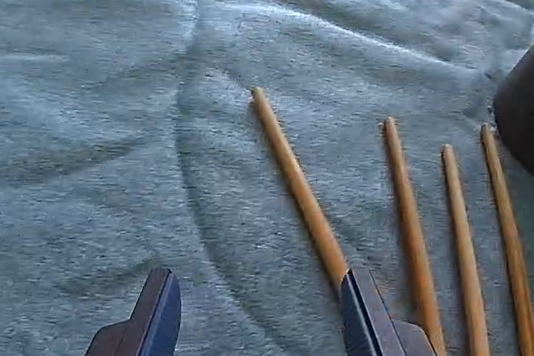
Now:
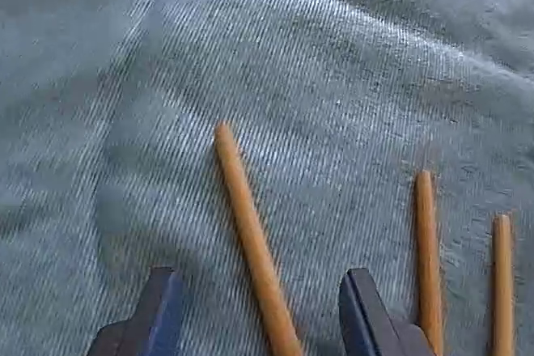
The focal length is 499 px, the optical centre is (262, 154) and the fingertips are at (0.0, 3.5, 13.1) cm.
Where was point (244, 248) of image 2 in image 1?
[279, 159]
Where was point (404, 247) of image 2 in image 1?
[382, 163]
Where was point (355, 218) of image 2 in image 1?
[348, 146]
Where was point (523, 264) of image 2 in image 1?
[467, 180]
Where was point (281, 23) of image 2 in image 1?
[285, 32]
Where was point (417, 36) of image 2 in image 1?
[375, 40]
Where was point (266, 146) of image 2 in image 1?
[284, 103]
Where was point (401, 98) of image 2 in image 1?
[369, 77]
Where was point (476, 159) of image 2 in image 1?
[424, 114]
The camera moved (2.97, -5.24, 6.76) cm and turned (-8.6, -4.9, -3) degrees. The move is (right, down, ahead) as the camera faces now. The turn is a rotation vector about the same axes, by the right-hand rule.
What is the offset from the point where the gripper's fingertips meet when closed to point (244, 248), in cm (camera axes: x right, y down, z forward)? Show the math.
Match in image 1: (279, 159)
Lens distortion: small
With the camera's turn undone = (279, 159) rotated by (8.6, 4.9, 3) degrees = (324, 85)
Shift in y = 85 - 248 = -163 px
Pixels from centre = 85 - 154 = -69 px
Depth = (focal length × move down - pixels from centre × move ahead) / shift = (499 × (-5.24) - (-69) × 6.76) / (-163) = (-2614.76 - (-466.44)) / (-163) = -2148.32 / (-163) = 13.2 cm
Right of the camera = (x - centre x) × depth / focal length = (244 - 262) × 13.2 / 499 = -0.5 cm
Down from the camera = (y - centre y) × depth / focal length = (248 - 154) × 13.2 / 499 = 2.5 cm
From the fingertips = (right, down, depth) - fingertips = (-0.5, 2.5, 13.2) - (0.0, 3.5, 13.1) = (-0.5, -1.0, 0.1) cm
Between the fingers? yes
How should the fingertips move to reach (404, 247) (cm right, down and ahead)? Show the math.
Match in image 1: (382, 163)
Lens distortion: small
With the camera's turn undone = (382, 163) rotated by (8.6, 4.9, 3) degrees = (431, 95)
Shift in y = 95 - 247 = -152 px
Pixels from centre = 95 - 154 = -59 px
Depth = (focal length × move down - pixels from centre × move ahead) / shift = (499 × (-5.24) - (-59) × 6.76) / (-152) = (-2614.76 - (-398.84)) / (-152) = -2215.92 / (-152) = 14.6 cm
Right of the camera ≈ 4.3 cm
Down from the camera ≈ 2.8 cm
From the fingertips = (right, down, depth) - fingertips = (4.3, 2.8, 14.6) - (0.0, 3.5, 13.1) = (4.3, -0.7, 1.5) cm
Between the fingers? no
